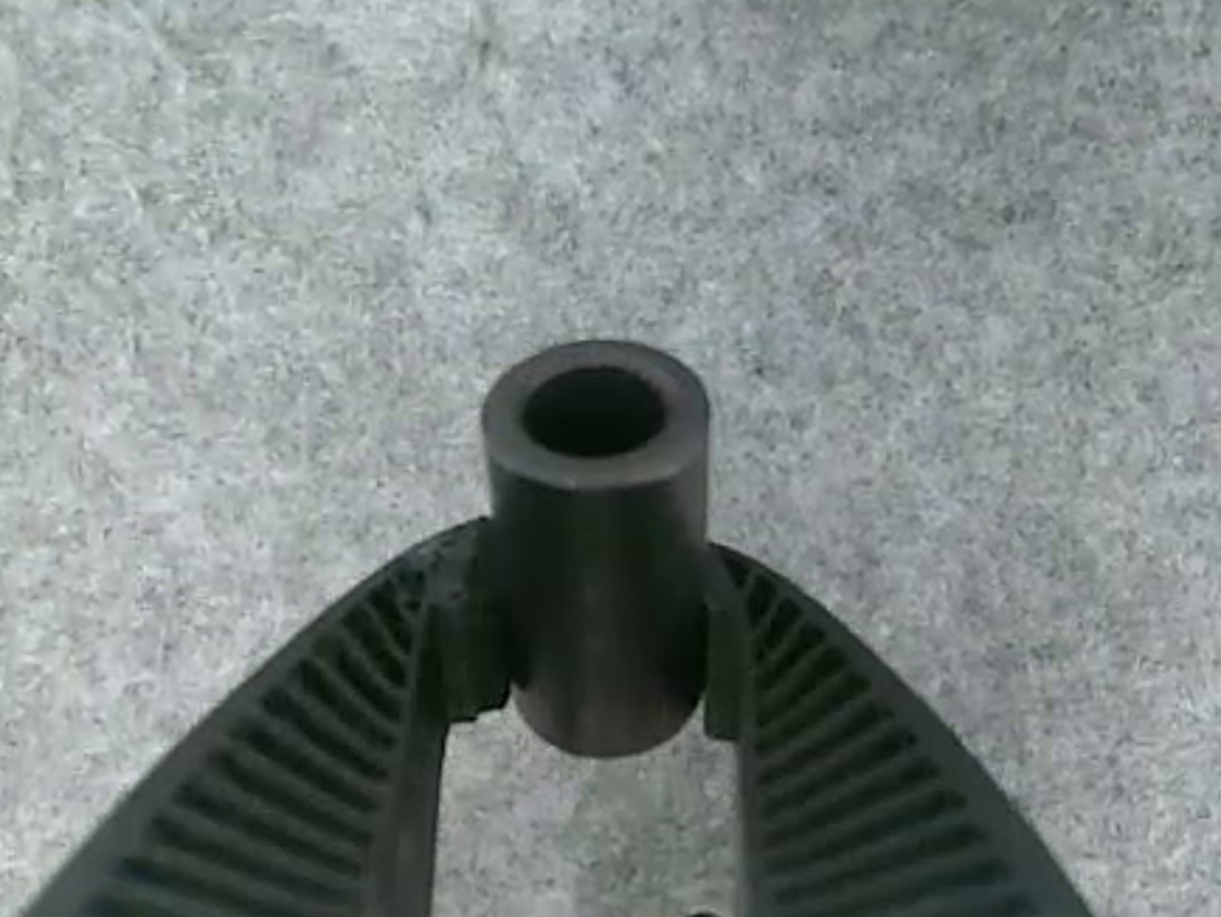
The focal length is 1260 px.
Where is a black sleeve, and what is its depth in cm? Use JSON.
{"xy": [595, 535], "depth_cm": 11.2}
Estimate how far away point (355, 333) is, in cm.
25.2
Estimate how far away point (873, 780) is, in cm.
9.6
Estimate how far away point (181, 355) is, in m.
0.253
